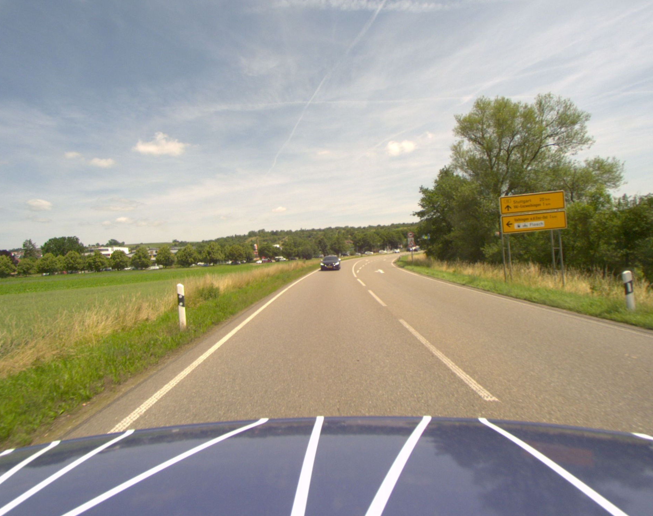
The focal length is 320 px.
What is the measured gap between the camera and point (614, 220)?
56.1 ft

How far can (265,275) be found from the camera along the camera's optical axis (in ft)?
67.7

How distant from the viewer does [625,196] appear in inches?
629

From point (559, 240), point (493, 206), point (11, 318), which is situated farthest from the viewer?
point (493, 206)

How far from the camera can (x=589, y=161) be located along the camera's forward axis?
29.3 meters

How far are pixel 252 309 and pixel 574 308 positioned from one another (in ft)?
29.1

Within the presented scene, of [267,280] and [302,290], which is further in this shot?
[267,280]

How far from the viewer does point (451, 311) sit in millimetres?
8697

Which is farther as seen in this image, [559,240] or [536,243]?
[536,243]

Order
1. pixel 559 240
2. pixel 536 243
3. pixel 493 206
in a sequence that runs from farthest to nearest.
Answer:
pixel 493 206 → pixel 536 243 → pixel 559 240

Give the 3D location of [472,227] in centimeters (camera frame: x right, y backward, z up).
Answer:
(1437, -3155, 302)

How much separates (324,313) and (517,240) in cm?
2091

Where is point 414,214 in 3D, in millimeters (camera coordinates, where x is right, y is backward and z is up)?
(13031, -47148, 6413)

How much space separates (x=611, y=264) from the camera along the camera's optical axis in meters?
16.5

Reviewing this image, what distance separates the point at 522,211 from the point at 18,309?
72.0ft

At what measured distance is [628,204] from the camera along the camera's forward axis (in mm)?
15966

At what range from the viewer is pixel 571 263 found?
1796 centimetres

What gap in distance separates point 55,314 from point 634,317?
1602cm

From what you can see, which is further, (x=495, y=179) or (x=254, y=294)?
(x=495, y=179)

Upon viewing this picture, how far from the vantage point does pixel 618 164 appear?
27.9 meters

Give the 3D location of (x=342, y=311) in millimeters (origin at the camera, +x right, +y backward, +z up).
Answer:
(449, -9260, -1581)

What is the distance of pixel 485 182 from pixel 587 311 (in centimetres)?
2206

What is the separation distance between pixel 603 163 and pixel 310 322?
34046 mm
